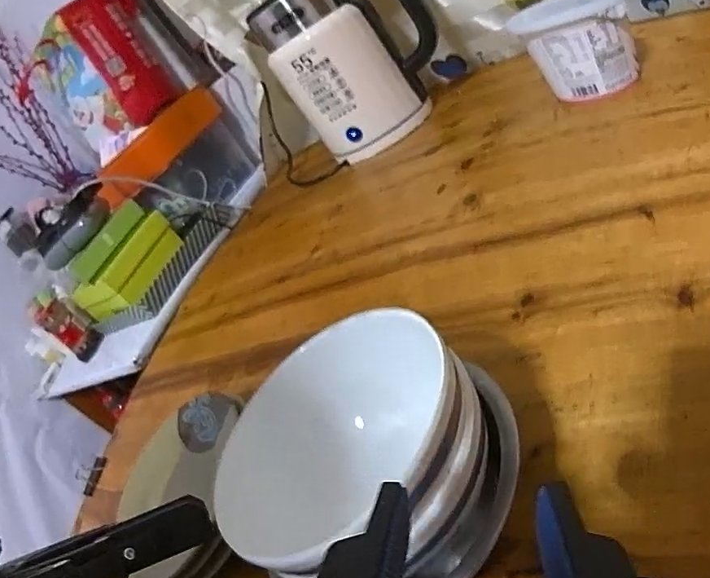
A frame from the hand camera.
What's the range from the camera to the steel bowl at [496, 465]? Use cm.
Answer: Approximately 16.3 cm
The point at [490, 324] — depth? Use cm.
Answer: Approximately 27.2 cm
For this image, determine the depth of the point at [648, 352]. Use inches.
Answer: Approximately 7.7 in
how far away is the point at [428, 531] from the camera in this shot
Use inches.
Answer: Approximately 5.6 in
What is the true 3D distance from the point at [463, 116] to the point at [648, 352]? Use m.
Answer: Approximately 0.399 m
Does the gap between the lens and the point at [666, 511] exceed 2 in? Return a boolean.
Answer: True
